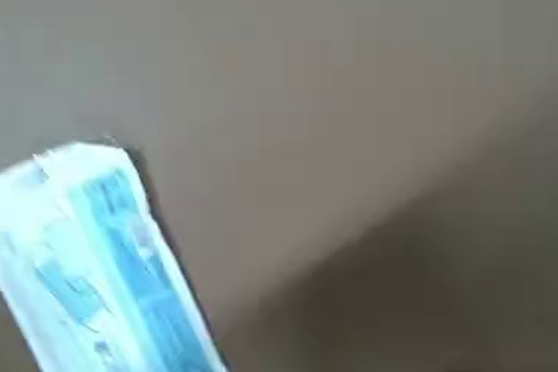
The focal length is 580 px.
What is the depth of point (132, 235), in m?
0.47
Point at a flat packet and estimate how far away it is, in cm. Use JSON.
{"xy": [99, 289], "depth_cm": 47.6}
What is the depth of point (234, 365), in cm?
51.0
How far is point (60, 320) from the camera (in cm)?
48.0
